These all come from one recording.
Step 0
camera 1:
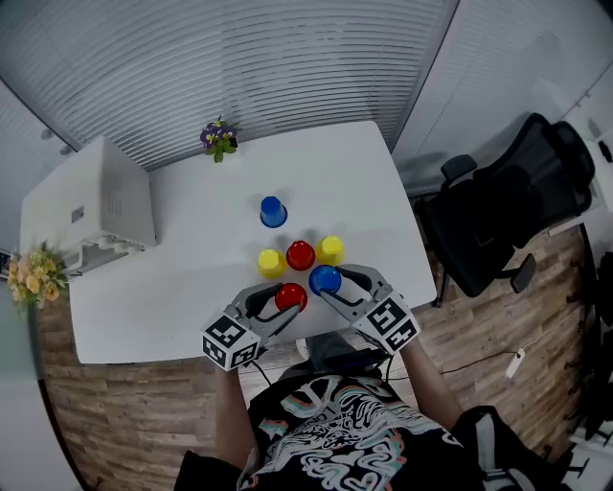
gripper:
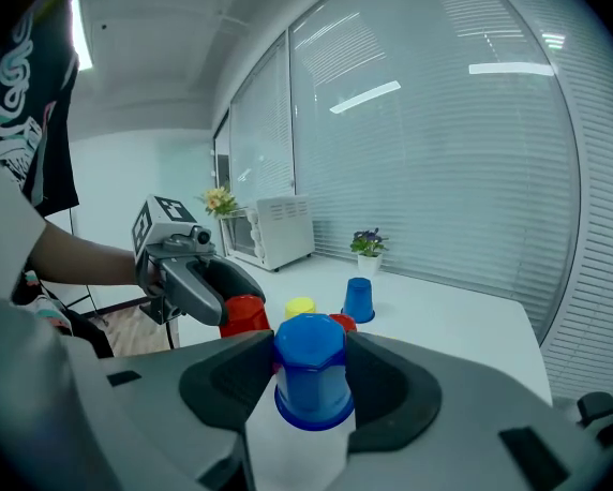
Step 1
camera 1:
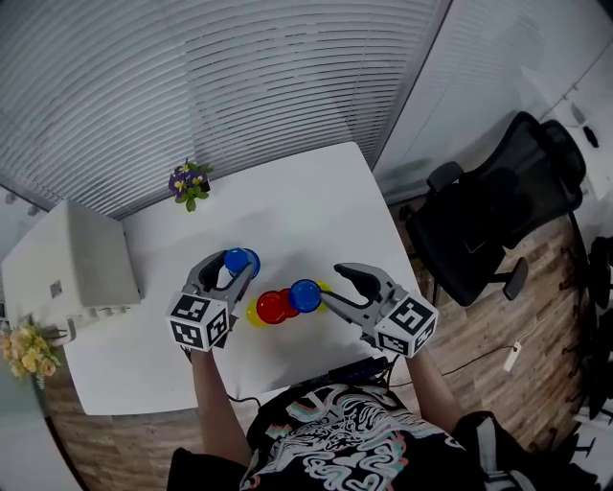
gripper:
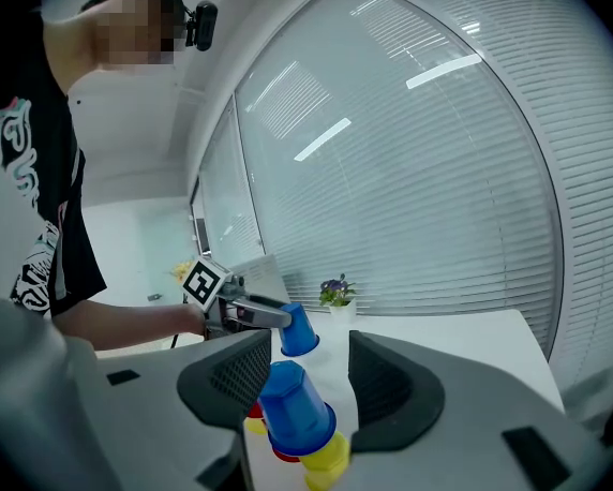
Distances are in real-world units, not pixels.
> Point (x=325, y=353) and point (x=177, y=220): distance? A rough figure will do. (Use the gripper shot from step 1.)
280 cm
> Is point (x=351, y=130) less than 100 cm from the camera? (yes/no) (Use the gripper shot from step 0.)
yes
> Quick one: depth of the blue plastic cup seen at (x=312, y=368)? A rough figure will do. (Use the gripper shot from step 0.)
8 cm
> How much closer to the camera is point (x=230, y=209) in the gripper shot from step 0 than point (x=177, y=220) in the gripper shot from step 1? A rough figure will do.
152 cm
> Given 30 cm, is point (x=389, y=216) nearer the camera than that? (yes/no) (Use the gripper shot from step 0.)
no
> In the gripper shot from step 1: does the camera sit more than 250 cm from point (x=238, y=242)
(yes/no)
no
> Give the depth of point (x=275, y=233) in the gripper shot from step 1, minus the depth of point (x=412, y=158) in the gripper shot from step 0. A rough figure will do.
38 cm
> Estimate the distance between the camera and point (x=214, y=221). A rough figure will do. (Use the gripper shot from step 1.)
145 cm
